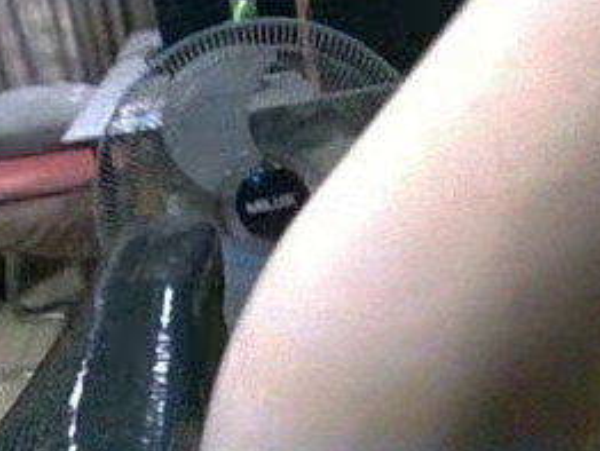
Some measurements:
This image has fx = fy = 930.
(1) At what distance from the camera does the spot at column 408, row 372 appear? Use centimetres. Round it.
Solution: 7 cm
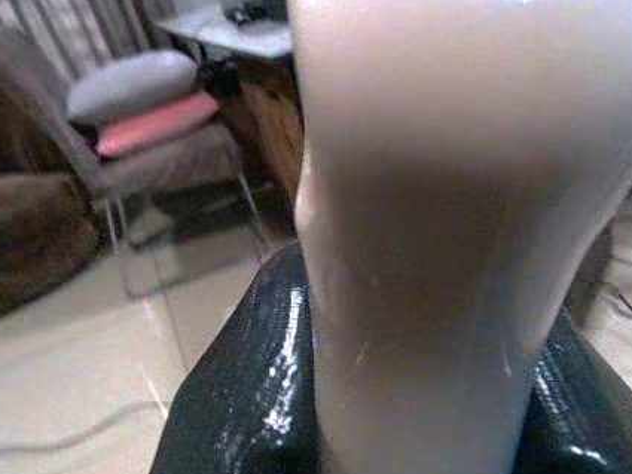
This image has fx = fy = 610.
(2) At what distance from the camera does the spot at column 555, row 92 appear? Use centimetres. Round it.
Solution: 6 cm
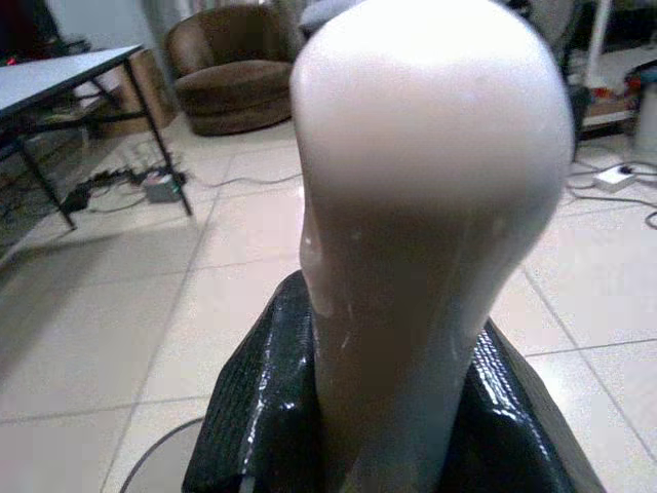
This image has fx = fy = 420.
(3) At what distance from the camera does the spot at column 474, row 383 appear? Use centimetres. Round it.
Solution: 6 cm
